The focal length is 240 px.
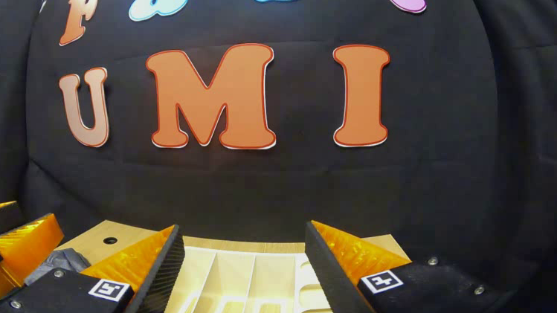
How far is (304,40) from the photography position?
1.812 feet

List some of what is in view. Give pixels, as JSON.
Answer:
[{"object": "grey schoolbag", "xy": [62, 263]}]

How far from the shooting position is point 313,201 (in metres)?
0.70

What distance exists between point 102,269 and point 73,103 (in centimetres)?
86.7

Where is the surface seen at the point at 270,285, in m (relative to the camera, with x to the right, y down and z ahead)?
(-0.003, 0.318, 0.448)

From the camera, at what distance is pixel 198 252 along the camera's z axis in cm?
43.4

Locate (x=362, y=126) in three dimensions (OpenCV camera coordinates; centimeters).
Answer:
(23.3, -8.8, 62.2)

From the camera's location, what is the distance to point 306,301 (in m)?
0.33

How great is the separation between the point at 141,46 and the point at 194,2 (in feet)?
0.72

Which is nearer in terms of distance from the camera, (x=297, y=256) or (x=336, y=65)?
(x=297, y=256)

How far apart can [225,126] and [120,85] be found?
0.37 m

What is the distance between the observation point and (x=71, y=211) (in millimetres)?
750

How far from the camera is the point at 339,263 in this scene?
10.4cm

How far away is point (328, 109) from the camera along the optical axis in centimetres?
60.8

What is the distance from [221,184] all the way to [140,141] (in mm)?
296

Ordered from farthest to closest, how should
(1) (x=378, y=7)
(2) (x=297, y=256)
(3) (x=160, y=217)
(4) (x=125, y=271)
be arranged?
1. (3) (x=160, y=217)
2. (1) (x=378, y=7)
3. (2) (x=297, y=256)
4. (4) (x=125, y=271)

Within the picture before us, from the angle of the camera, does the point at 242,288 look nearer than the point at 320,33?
Yes

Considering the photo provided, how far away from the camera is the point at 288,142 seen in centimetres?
63.5
